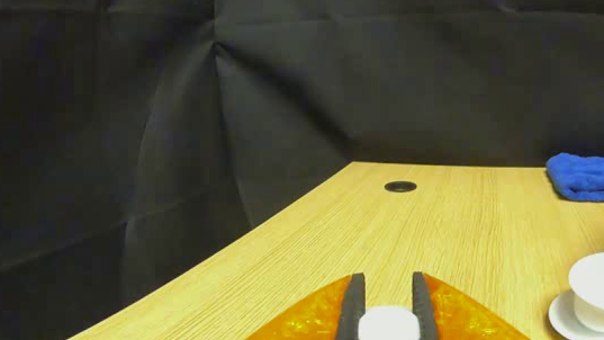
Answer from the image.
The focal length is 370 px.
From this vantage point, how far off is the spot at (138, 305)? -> About 28.8 cm.
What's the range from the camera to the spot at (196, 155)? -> Looks like 68.6 cm.
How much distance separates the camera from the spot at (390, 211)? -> Its depth is about 50.2 cm.
